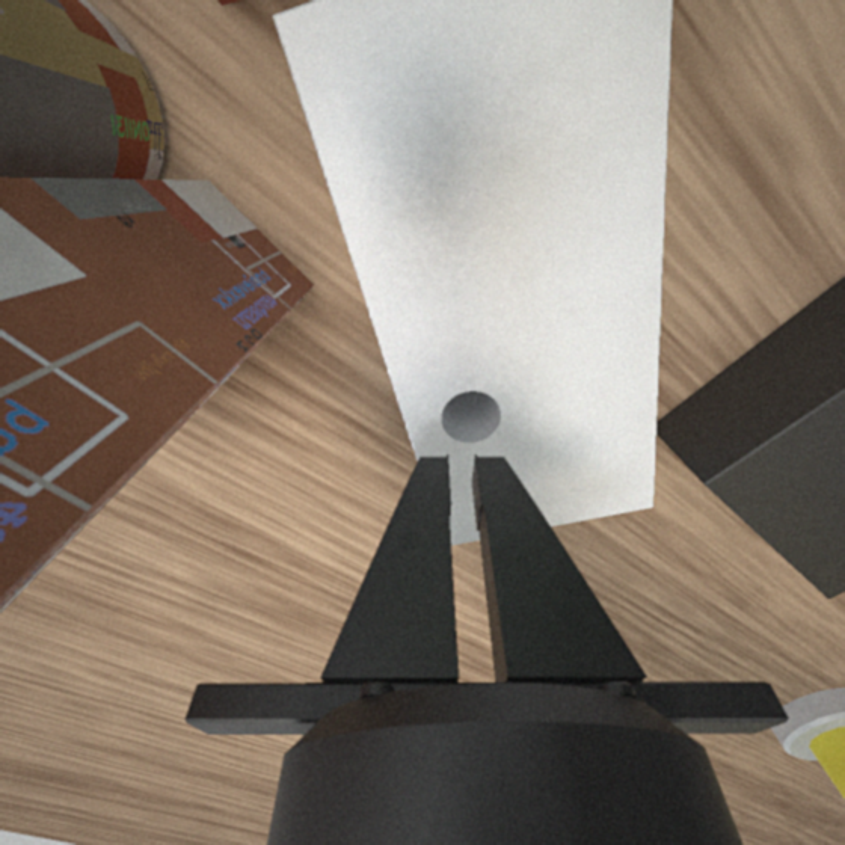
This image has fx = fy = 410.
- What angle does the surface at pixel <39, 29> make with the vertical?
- about 0 degrees
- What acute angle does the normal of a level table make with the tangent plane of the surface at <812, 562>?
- about 90 degrees
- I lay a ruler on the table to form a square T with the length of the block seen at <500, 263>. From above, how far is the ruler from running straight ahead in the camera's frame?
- about 76 degrees
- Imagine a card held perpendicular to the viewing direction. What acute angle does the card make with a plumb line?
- about 60 degrees
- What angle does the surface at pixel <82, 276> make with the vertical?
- about 0 degrees
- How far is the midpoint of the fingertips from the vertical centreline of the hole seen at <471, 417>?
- about 0.006 m
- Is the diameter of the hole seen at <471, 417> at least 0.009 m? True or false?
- true
